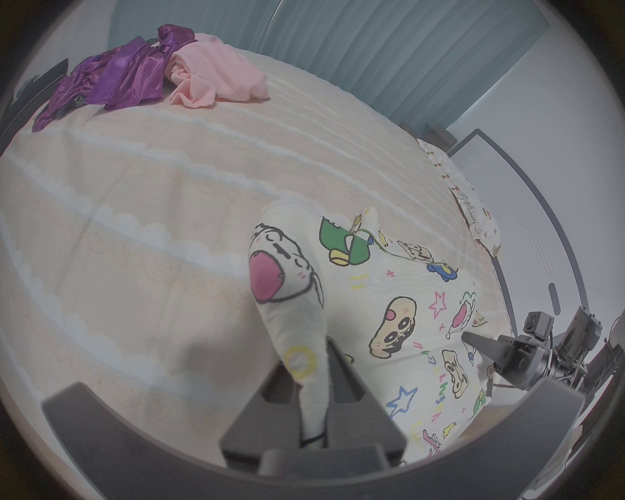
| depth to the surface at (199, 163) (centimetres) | 12.7 |
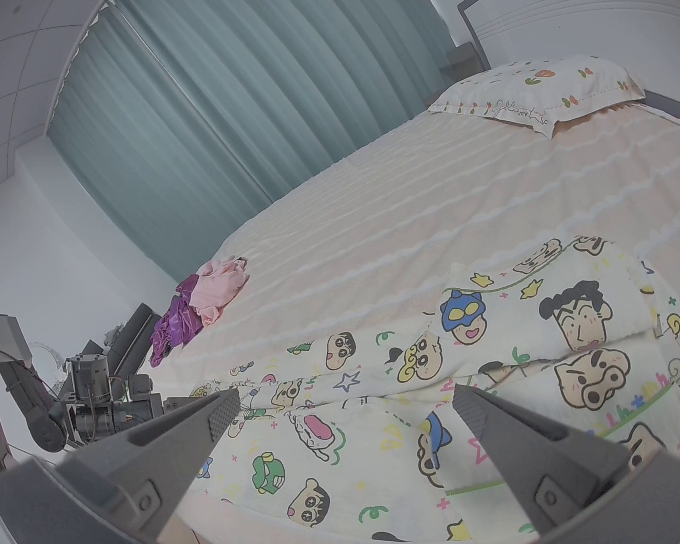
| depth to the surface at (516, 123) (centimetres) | 39.2 |
